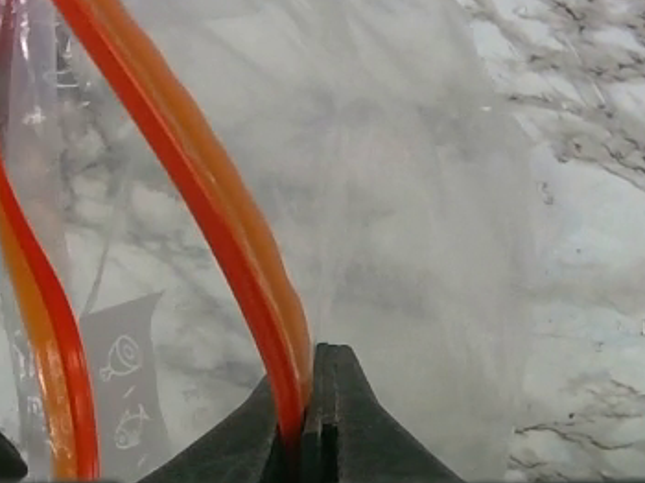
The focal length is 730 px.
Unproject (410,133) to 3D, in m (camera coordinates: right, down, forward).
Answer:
(0.045, -0.055, 0.373)

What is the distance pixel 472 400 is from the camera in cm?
34.7

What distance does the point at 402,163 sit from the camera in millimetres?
372

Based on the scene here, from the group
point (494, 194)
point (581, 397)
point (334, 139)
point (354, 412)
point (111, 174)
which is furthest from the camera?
point (111, 174)

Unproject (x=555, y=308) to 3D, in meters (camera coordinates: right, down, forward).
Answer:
(0.111, 0.032, 0.342)

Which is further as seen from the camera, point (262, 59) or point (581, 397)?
point (262, 59)

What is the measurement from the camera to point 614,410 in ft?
1.077

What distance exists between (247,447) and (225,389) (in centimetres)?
30.2

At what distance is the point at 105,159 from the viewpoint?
0.423m

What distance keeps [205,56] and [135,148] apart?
0.215 ft

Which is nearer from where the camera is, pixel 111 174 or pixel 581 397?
pixel 581 397

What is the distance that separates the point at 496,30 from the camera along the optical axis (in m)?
0.367

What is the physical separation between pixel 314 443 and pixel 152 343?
1.063 feet

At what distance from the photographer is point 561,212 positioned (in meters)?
0.346

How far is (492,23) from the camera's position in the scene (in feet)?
1.206

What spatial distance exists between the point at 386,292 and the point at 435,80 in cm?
11.1

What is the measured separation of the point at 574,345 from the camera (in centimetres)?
33.7

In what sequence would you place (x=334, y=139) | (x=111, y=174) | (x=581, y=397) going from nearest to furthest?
(x=581, y=397) → (x=334, y=139) → (x=111, y=174)

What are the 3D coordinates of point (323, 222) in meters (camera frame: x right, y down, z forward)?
(0.001, -0.010, 0.380)

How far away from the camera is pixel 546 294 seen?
344 mm

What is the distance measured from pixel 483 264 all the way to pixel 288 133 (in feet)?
0.410

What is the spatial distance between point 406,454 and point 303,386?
31 millimetres
